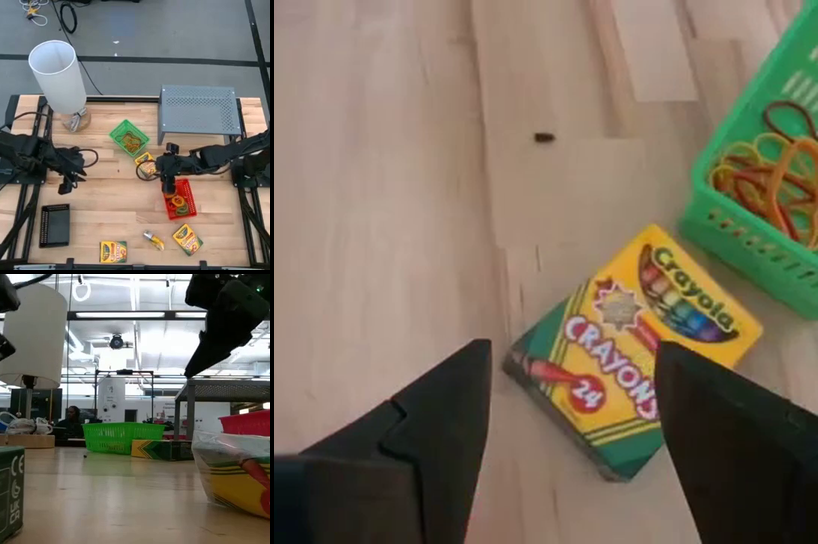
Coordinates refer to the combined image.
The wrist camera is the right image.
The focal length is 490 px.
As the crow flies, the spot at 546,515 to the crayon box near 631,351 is eight centimetres.
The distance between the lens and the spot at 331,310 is twenty-three centimetres.
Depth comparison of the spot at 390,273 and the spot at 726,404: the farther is the spot at 390,273.
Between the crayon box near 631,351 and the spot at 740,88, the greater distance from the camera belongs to the spot at 740,88.
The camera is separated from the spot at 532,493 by twenty-one centimetres.
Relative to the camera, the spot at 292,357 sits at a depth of twenty-two centimetres.
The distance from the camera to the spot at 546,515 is twenty-one centimetres.
